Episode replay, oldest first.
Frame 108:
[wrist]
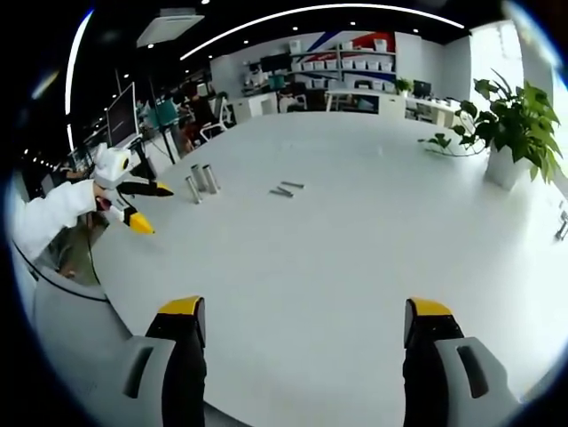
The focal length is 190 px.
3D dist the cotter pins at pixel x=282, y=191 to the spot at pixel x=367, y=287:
24 cm
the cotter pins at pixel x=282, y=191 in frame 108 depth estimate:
36 cm
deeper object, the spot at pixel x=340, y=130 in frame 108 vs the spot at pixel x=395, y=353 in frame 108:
the spot at pixel x=340, y=130 in frame 108
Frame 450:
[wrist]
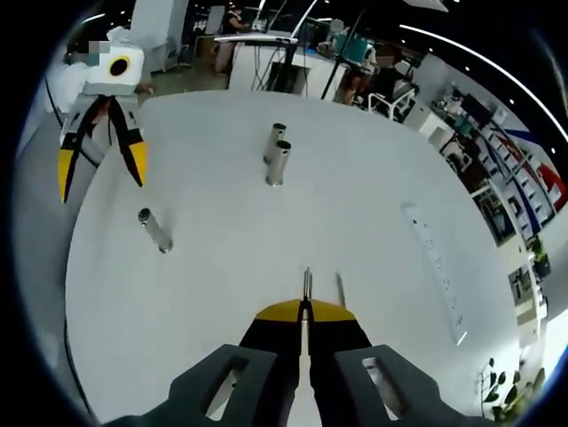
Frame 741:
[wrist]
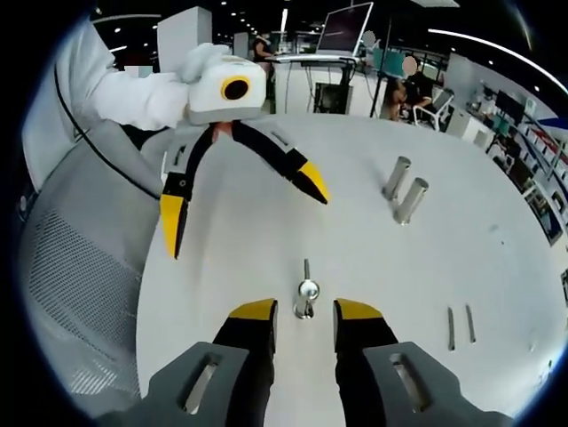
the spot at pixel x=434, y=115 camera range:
143 cm
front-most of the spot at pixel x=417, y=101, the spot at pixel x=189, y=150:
the spot at pixel x=189, y=150
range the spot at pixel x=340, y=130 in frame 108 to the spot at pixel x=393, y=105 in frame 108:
240 cm
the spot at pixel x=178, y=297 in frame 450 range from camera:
15 cm
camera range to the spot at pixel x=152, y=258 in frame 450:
16 cm
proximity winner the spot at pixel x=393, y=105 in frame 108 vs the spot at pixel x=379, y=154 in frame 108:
the spot at pixel x=379, y=154 in frame 108
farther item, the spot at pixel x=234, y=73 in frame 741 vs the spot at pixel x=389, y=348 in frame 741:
the spot at pixel x=234, y=73 in frame 741
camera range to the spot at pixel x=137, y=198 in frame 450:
19 cm
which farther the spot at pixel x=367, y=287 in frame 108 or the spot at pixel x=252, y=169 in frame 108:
the spot at pixel x=252, y=169 in frame 108
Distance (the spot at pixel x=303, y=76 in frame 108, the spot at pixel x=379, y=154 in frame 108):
553 cm
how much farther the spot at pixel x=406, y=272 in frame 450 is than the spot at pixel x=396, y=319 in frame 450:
5 cm
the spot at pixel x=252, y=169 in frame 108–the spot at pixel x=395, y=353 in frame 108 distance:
46 cm
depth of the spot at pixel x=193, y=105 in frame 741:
13 cm
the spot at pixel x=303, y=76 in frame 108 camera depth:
435 cm
